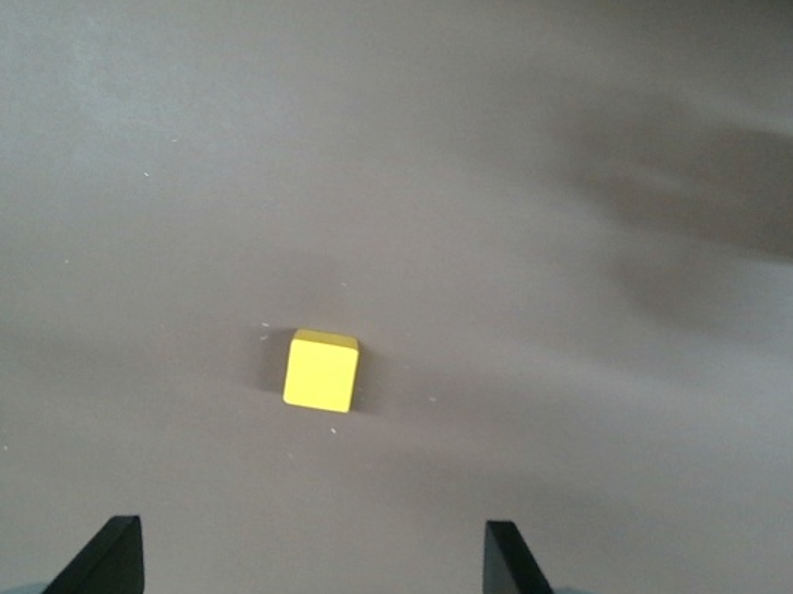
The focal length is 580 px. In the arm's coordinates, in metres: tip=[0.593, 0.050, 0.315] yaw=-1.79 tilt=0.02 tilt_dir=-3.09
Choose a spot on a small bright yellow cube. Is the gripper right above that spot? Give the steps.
Small bright yellow cube: pixel (321, 364)
Spot straight below the gripper: (337, 356)
Offset right in the picture ≈ -0.012 m
Offset up in the picture ≈ -0.006 m
Picture right, in the arm's axes = (cos(yaw), sin(yaw)) = (cos(-1.79), sin(-1.79)) = (-0.217, -0.976)
Picture up, in the arm's axes = (-sin(yaw), cos(yaw)) = (0.976, -0.217)
Move = offset right × picture right + offset up × picture up = -0.012 × (-0.217, -0.976) + (-0.006) × (0.976, -0.217) = (-0.003, 0.013) m
New position = tip + move = (0.593, 0.050) + (-0.003, 0.013) = (0.590, 0.063) m
Distance to move = √((-0.003)² + 0.013²) = 0.013 m
Lined up (within 0.02 m)? 0.013 < 0.02, so yes
